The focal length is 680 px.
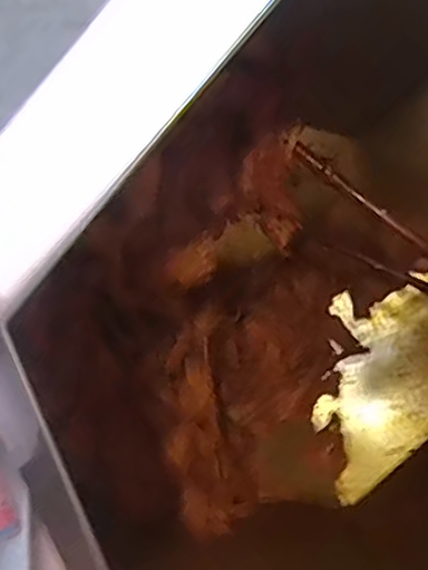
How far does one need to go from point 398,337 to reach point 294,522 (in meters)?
0.222

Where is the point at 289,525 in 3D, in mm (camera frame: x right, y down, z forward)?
(79, 252, 705)

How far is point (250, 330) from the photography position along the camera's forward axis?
27.37 inches

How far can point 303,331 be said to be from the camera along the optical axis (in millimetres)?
722

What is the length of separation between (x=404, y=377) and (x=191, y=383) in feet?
0.798

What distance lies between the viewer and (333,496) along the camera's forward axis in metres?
0.716

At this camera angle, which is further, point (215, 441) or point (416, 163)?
point (416, 163)

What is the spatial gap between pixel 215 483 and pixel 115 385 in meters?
0.136

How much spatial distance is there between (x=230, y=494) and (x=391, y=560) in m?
0.180

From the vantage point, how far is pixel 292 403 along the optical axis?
728mm

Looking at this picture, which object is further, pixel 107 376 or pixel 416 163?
pixel 416 163

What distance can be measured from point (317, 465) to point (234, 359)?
0.489ft

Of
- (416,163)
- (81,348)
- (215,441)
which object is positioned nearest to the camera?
(81,348)

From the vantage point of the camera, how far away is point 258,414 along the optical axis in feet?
2.333

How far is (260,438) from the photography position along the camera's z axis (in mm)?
712

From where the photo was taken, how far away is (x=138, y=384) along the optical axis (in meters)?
0.629

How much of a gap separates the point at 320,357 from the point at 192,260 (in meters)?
0.309

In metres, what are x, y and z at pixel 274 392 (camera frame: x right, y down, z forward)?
(0.064, 0.113, 0.718)

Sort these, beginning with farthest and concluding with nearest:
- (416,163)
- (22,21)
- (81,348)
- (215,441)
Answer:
(22,21)
(416,163)
(215,441)
(81,348)

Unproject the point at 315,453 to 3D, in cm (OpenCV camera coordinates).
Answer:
(10.8, 17.9, 72.3)

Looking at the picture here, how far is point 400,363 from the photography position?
2.387 feet

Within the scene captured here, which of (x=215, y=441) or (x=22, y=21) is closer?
(x=215, y=441)

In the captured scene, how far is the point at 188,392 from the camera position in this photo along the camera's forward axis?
62.5 cm
